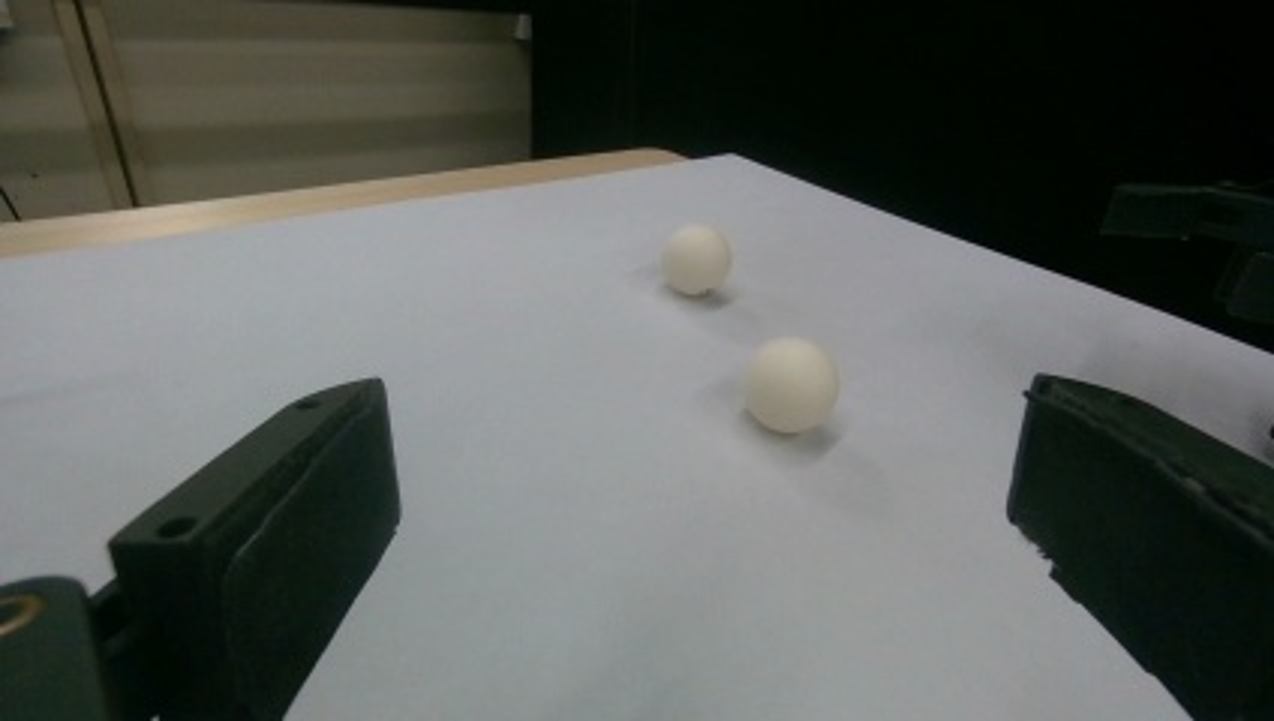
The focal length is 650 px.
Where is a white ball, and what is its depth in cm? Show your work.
Location: (794, 383)
Opposite edges: (791, 337), (791, 431)
Apparent span = 431 - 337 = 94 px
Physical span ≈ 3.8 cm
Depth = focal length × physical span / apparent span = 650 × 3.8 / 94 = 26.3 cm
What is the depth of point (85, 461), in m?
0.210
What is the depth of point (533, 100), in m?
1.453
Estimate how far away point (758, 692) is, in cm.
17.7
